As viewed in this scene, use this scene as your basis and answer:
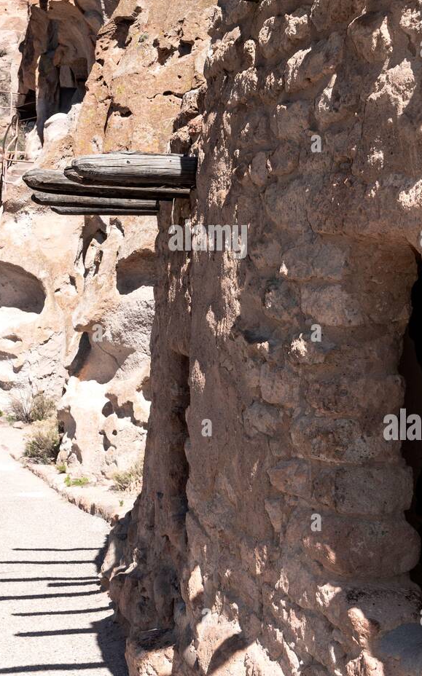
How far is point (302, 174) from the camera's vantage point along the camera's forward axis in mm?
2728

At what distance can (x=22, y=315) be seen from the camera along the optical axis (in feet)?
44.1

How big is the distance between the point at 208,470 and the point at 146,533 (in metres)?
1.81

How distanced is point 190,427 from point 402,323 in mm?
1553

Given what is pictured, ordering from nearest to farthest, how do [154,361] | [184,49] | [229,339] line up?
1. [229,339]
2. [154,361]
3. [184,49]

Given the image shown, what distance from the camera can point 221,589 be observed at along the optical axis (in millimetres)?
3372

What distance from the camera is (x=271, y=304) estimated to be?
289 centimetres

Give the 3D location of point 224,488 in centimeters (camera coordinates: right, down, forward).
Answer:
(5, 58, 336)

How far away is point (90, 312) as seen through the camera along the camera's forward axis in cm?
948

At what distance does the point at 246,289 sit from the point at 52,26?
1427 centimetres

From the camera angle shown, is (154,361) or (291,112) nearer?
(291,112)

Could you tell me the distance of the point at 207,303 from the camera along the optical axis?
11.8 feet

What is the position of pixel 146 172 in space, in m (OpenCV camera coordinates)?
(-0.31, -0.81, 4.10)

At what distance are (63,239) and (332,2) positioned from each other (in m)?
11.0

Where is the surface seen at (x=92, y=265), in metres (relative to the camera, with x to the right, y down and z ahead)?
(-1.49, -0.91, 10.56)

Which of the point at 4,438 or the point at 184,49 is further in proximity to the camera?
the point at 4,438

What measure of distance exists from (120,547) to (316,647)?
3.68 m

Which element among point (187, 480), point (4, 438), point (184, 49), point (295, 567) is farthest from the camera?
point (4, 438)

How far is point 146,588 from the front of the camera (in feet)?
15.8

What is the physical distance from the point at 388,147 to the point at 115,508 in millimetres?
6273

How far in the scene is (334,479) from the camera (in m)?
2.55

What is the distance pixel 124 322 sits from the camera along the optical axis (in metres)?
9.14
